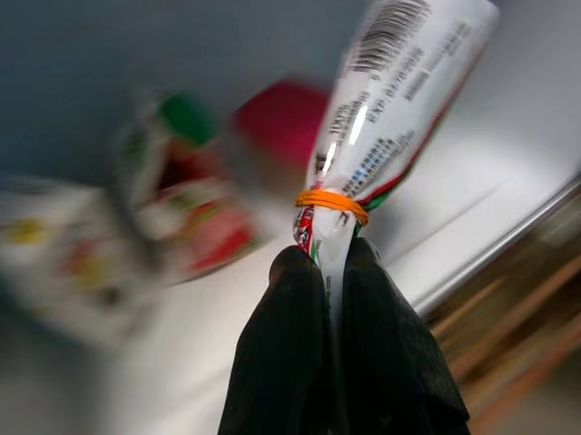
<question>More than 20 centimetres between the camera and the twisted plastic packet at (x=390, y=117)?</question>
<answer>No</answer>
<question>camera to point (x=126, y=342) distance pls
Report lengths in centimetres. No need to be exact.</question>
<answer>21 centimetres</answer>
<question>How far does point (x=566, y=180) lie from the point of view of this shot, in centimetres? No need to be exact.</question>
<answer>27 centimetres</answer>
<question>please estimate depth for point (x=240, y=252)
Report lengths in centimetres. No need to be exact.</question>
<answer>23 centimetres</answer>
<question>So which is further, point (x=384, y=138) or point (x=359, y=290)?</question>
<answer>Point (x=384, y=138)</answer>
